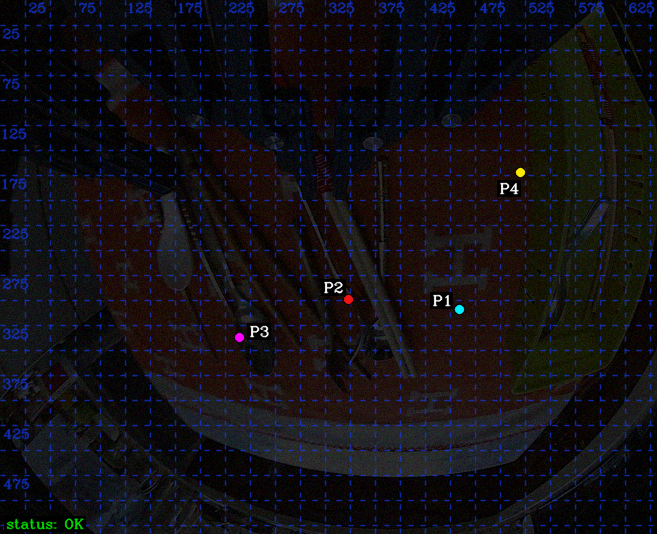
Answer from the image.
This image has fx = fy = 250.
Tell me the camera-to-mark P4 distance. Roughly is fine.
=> 12 centimetres.
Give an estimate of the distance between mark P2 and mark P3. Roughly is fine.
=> 10 centimetres.
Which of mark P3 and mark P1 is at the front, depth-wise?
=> Mark P1.
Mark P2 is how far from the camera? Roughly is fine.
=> 17 centimetres.
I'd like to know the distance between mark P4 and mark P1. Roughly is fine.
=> 10 centimetres.
